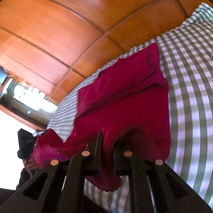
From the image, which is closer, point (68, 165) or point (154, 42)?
point (68, 165)

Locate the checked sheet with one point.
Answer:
(203, 81)

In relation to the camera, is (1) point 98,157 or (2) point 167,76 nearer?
(1) point 98,157

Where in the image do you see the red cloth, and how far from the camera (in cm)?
(121, 101), 28.4 cm

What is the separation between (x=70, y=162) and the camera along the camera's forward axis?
0.064 metres

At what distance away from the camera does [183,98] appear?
6.33 inches

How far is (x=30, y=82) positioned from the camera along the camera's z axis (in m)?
1.006

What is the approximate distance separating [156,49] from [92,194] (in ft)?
1.529

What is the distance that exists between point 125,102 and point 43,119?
345.0cm

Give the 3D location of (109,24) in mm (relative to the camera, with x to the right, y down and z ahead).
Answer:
(17, -407, 377)

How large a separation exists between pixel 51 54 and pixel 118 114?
0.712m

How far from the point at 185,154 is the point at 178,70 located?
0.638ft

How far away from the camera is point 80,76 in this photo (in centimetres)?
76.7

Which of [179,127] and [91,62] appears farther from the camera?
[91,62]

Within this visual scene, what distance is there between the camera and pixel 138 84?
0.255m

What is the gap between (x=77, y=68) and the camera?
0.703m

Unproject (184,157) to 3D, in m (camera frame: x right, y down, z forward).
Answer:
(0.123, 0.080, 0.109)

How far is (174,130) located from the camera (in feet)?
0.487

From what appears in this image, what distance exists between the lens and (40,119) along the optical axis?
2.868m
